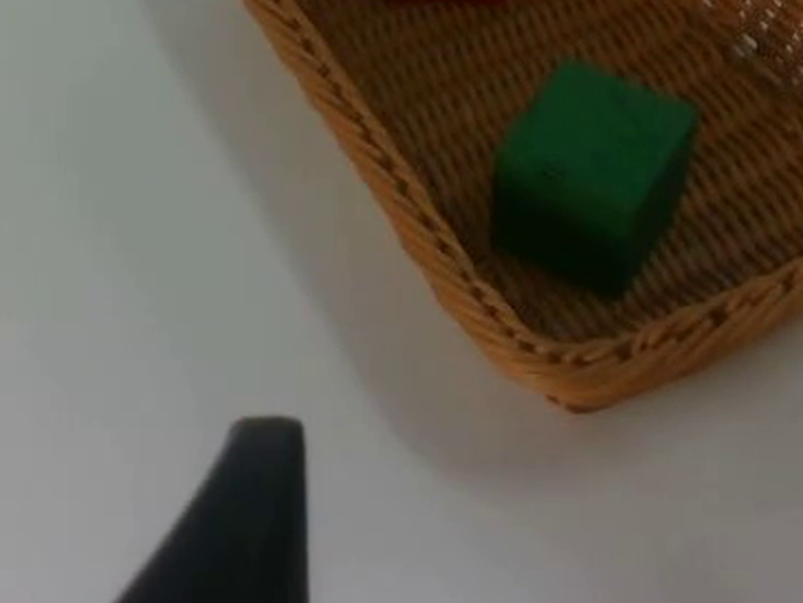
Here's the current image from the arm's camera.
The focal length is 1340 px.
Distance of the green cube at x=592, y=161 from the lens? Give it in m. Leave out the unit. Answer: 0.42
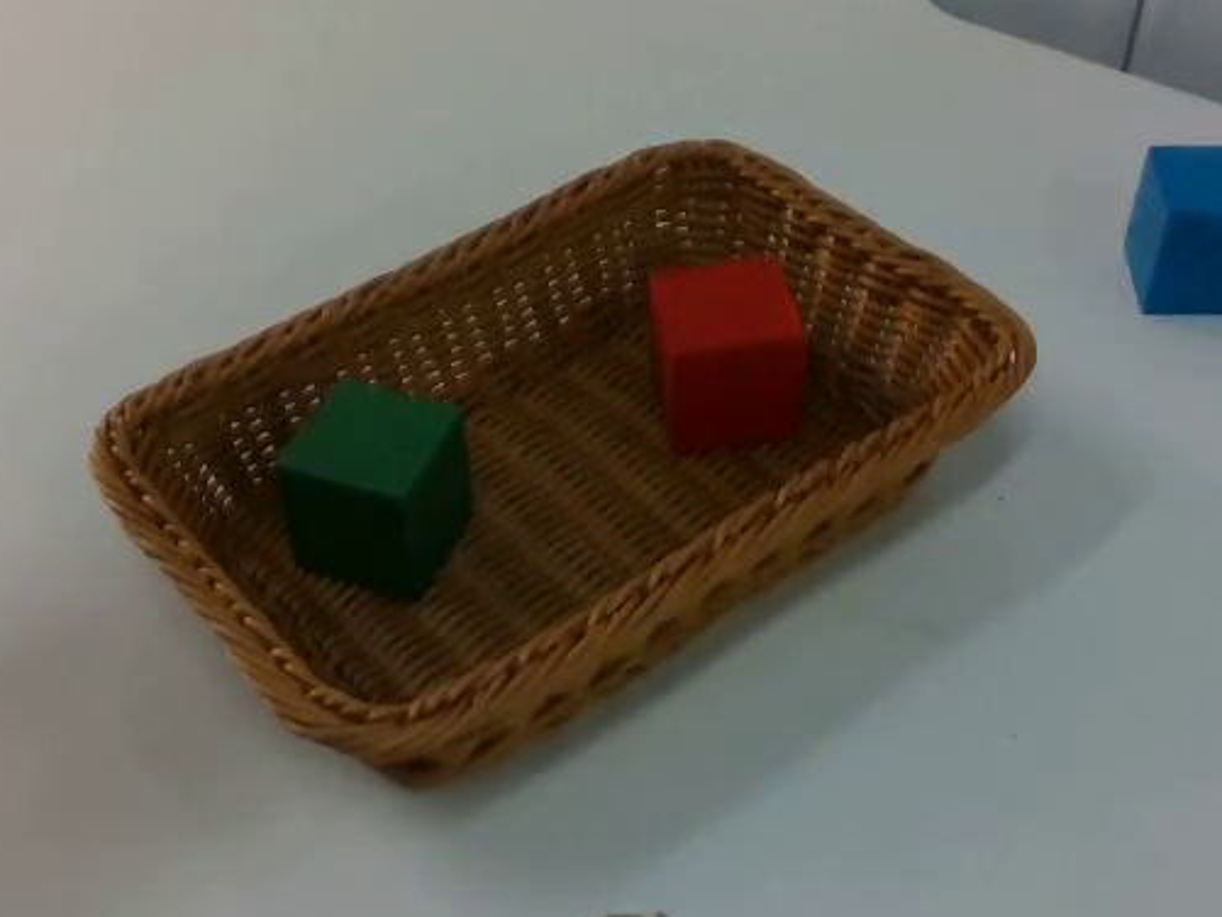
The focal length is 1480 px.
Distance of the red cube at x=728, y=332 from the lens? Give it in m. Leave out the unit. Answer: 0.53
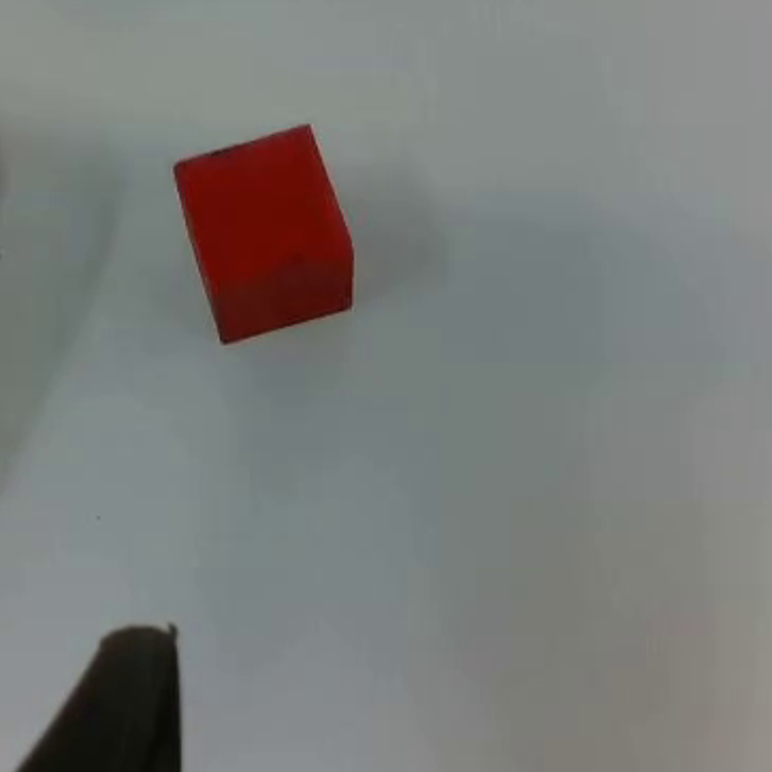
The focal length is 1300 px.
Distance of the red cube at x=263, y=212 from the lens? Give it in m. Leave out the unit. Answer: 0.42
